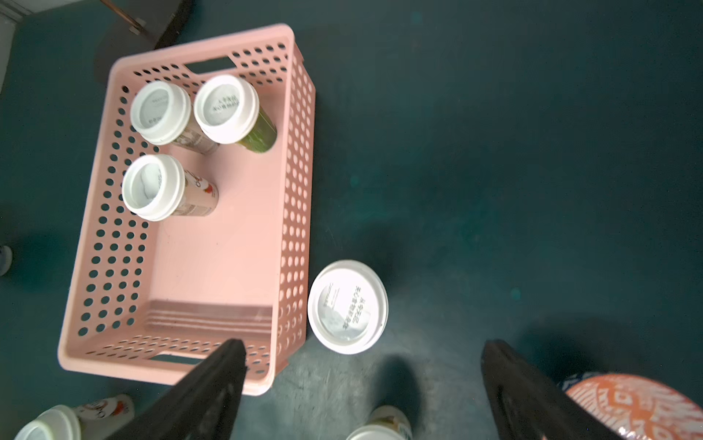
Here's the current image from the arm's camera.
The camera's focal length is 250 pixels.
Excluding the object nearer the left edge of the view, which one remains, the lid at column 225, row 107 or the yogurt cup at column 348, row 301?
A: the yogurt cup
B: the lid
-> A
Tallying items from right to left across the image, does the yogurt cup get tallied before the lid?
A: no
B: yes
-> B
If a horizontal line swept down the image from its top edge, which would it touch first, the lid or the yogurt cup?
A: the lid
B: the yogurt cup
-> A
